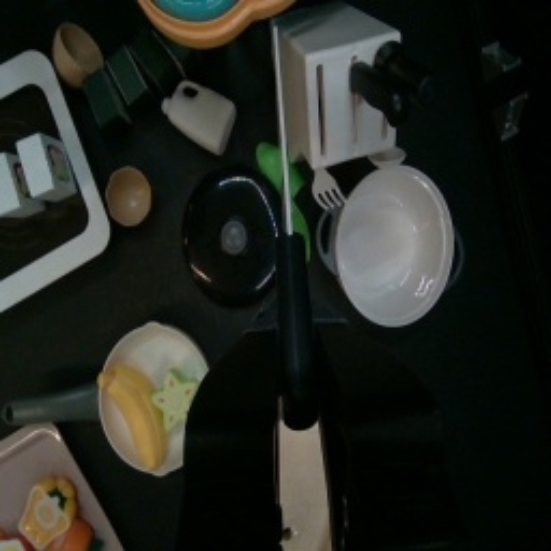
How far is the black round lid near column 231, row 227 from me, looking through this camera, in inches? About 12.9 in.
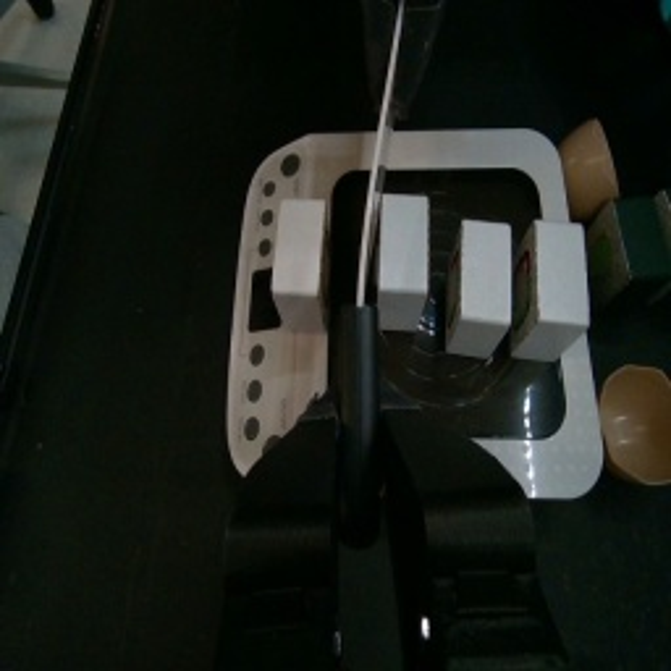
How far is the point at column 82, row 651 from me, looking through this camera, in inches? About 8.0 in.
